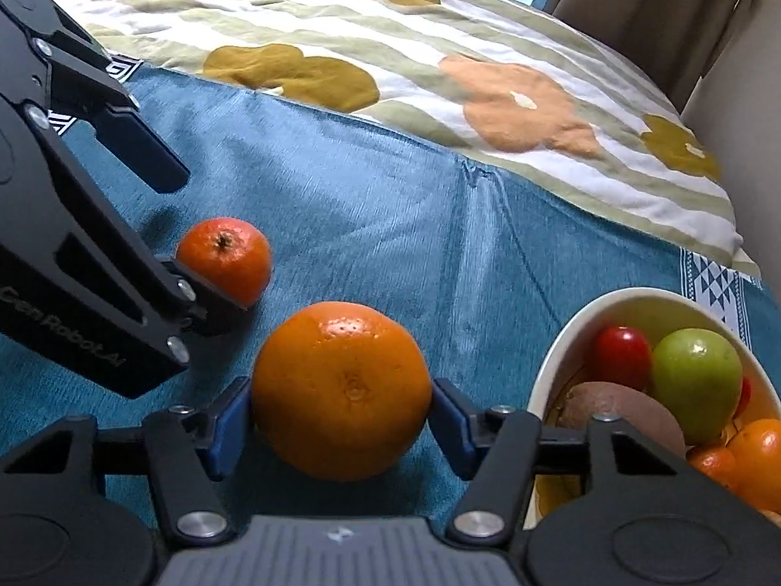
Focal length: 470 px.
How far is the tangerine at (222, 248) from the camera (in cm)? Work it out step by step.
Actual span ≈ 3.6 cm
Endpoints: (192, 228), (268, 281)
Span in pixels = √((268 − 192)² + (281 − 228)²) = 93 px
Distance = focal length × actual span ÷ span in pixels = 470 × 3.6 ÷ 93 = 18.2 cm
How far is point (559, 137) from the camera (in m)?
0.66
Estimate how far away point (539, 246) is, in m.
0.24
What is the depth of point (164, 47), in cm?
63.7
